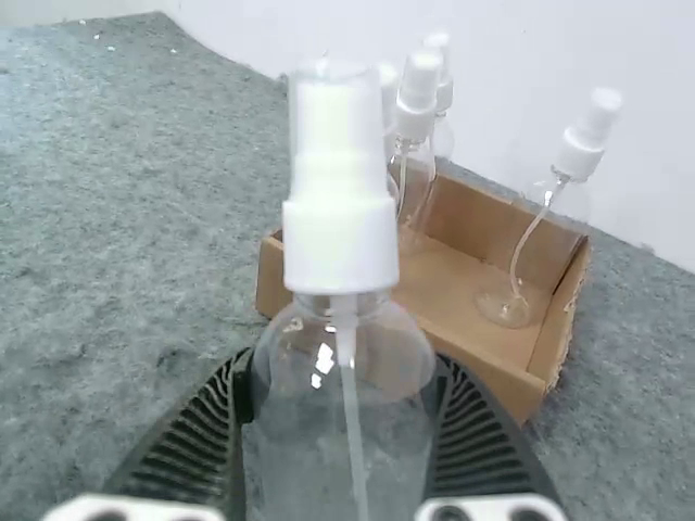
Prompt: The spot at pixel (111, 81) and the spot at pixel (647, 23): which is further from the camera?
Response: spot at pixel (111, 81)

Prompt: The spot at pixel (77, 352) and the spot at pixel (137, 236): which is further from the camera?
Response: spot at pixel (137, 236)

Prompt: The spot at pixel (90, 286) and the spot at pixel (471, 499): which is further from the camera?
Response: spot at pixel (90, 286)

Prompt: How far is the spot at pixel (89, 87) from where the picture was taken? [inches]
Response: 18.6

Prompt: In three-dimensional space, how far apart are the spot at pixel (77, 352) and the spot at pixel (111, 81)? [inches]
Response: 13.2

